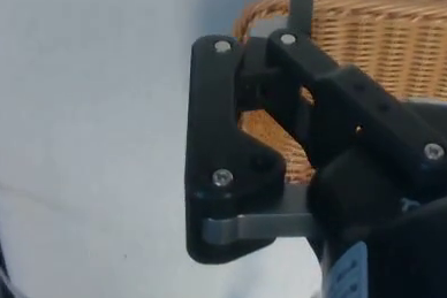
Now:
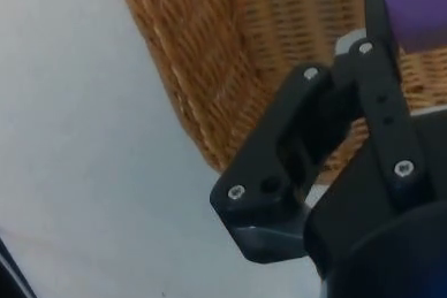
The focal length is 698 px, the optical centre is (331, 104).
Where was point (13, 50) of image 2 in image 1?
[76, 55]
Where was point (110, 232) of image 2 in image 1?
[98, 202]
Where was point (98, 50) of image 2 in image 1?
[151, 66]
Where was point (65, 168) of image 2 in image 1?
[80, 149]
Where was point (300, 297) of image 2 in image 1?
[244, 264]
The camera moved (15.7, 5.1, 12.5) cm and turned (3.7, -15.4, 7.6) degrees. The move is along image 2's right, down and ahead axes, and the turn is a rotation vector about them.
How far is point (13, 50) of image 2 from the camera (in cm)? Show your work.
Same point in image 1: (76, 55)
Lens distortion: small
Without the rotation = (76, 55) rotated by (-3.7, 15.4, -7.6) degrees = (273, 122)
Disparity in x = 273 - 13 = 260 px
Pixels from centre = 273 - 331 = -58 px
Depth = (focal length · move right - pixels from centre · move ahead) / disparity = (698 · 15.7 - (-58) · 12.5) / 260 = (10958.6 - (-725)) / 260 = 11683.6 / 260 = 44.9 cm
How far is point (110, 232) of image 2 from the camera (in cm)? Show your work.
Same point in image 1: (98, 202)
Lens distortion: small
Without the rotation = (98, 202) rotated by (-3.7, 15.4, -7.6) degrees = (309, 260)
Disparity in x = 309 - 110 = 199 px
Pixels from centre = 309 - 331 = -22 px
Depth = (focal length · move right - pixels from centre · move ahead) / disparity = (698 · 15.7 - (-22) · 12.5) / 199 = (10958.6 - (-275)) / 199 = 11233.6 / 199 = 56.5 cm
